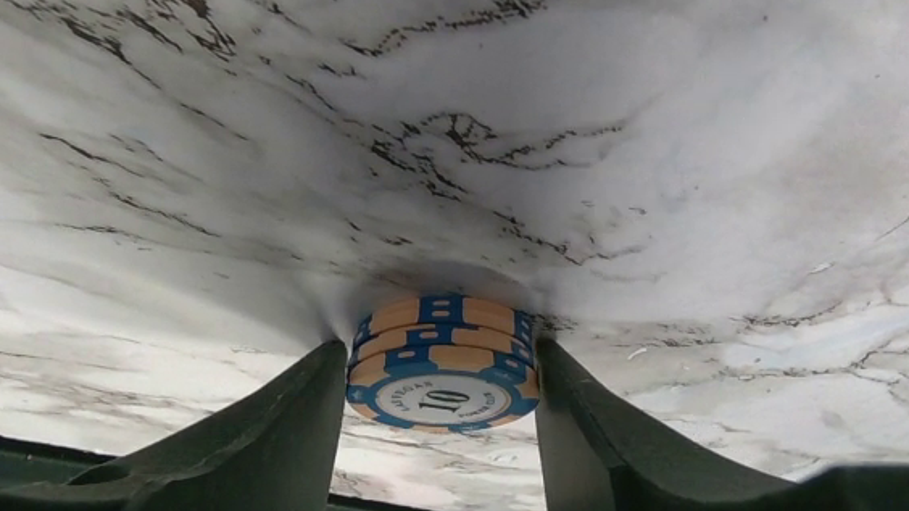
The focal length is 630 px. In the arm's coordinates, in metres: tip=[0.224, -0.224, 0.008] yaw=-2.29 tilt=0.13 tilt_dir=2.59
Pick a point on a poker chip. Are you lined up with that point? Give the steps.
Poker chip: at (440, 389)
Spot straight below the gripper: (438, 354)
Gap right in the image ≈ 0.001 m
Gap up in the image ≈ 0.016 m, ignoring height (the point only appears below the landing spot because of the viewpoint)
Image right, in the arm's axes = (cos(yaw), sin(yaw)) = (cos(-2.29), sin(-2.29)) = (-0.659, -0.752)
Image up, in the arm's axes = (-sin(yaw), cos(yaw)) = (0.752, -0.659)
Move = gap right · image right + gap up · image up = 0.001 · (-0.659, -0.752) + 0.016 · (0.752, -0.659) = (0.011, -0.011) m
Target = tip + move = (0.224, -0.224) + (0.011, -0.011) = (0.235, -0.235) m
Length of the move = √(0.011² + (-0.011)²) = 0.016 m
Lined up (within 0.02 m)? 0.016 < 0.02, so yes
